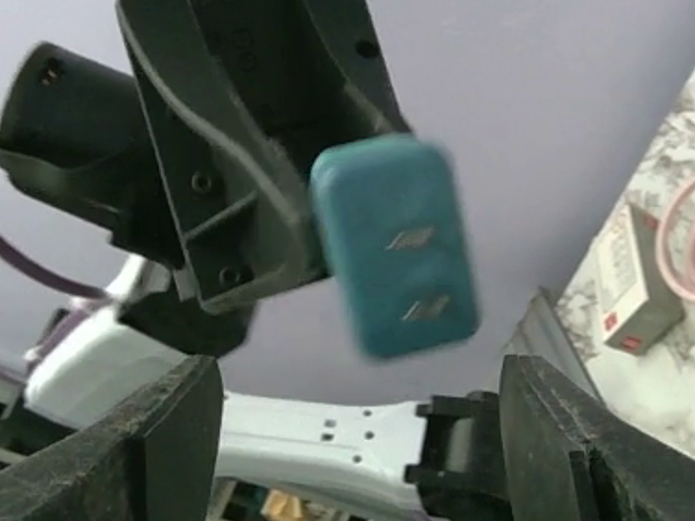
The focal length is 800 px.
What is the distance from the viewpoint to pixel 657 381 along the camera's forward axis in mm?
571

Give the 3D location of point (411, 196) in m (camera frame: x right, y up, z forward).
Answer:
(0.012, 0.012, 0.152)

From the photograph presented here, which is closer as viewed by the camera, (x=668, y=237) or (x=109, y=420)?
(x=109, y=420)

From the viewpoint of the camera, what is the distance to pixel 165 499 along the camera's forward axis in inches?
4.29

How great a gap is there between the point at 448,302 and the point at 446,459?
393mm

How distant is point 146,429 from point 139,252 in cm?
27.0

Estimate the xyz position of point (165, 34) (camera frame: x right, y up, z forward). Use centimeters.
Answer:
(-5.3, 6.6, 23.9)

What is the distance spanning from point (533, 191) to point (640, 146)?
0.112 metres

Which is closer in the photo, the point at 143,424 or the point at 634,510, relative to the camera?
the point at 634,510

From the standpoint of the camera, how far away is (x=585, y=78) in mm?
735

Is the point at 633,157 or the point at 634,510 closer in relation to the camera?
the point at 634,510

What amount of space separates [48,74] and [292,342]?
0.553 meters

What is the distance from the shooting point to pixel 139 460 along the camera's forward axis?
0.099 metres

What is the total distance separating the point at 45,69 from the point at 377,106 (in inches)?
6.49

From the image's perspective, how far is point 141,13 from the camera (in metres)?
0.242

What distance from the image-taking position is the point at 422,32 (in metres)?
0.722

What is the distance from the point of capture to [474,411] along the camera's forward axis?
1.764 ft

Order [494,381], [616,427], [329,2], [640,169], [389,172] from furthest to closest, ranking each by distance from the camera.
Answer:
[494,381] > [640,169] > [329,2] > [389,172] > [616,427]

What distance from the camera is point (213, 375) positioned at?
0.140 metres

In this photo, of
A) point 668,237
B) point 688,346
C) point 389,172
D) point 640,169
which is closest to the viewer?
point 389,172

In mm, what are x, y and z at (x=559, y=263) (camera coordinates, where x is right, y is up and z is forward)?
(219, -3, 813)

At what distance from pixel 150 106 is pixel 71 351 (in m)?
0.289

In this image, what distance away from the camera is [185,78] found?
9.06 inches
